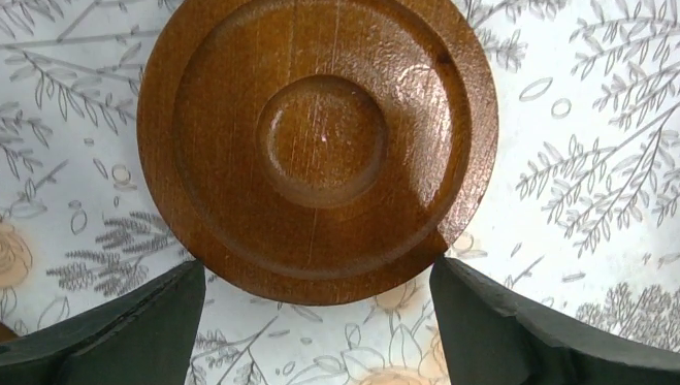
- measured distance the spot at column 486, row 115 to the dark-brown coaster at column 318, row 131 (cm): 5.1
- depth to the spot at column 286, row 86 (cm): 12.9
- camera depth of the spot at column 165, row 244 (cm): 15.2
- the dark-brown coaster at column 318, row 131 depth from viewpoint (cm): 13.5
- est. distance the spot at column 320, row 95 to the spot at column 286, row 86 (cm): 1.0
- distance from the spot at column 165, row 244 to the spot at column 61, row 81 (cm): 6.1
